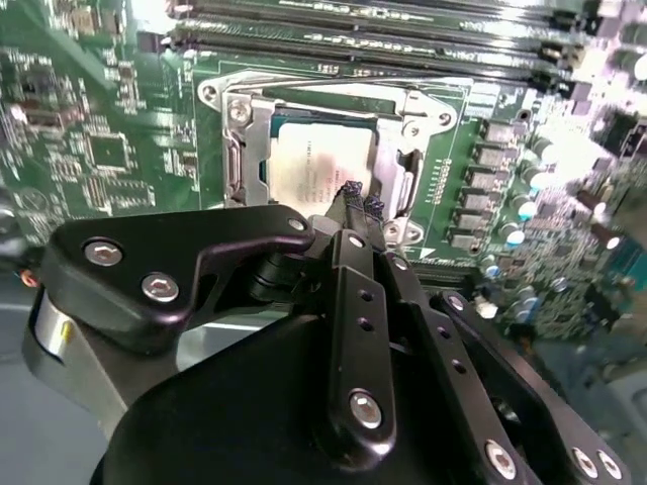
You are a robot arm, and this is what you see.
(1) How far apart, point to point, are point (264, 105) and point (50, 294)?
1: 10.7 centimetres
2: 6.6 centimetres
Solution: 1
(2) How far apart, point to point, are point (349, 34) and point (47, 416)?
1: 19.4 centimetres
2: 56.9 centimetres
3: 11.3 centimetres
4: 33.2 centimetres
Solution: 1
(3) How far apart, point to point, are point (274, 251) and point (259, 393)?
1: 4.5 centimetres
2: 9.6 centimetres
3: 1.0 centimetres
4: 2.1 centimetres
Solution: 1
(4) Find the depth of point (259, 393).
1: 6.5 centimetres
2: 4.4 centimetres
Solution: 1
(5) What's the depth to point (264, 105)?
1: 15.4 centimetres
2: 32.3 centimetres
Solution: 1
(6) Note to self: check how much farther point (349, 34) is from the camera than point (274, 251).
1: 18.4 centimetres
2: 40.1 centimetres
3: 8.5 centimetres
4: 3.9 centimetres
Solution: 4
(7) From the camera, how far is point (50, 294)?
1: 7.1 centimetres
2: 3.8 centimetres
3: 2.0 centimetres
Solution: 1
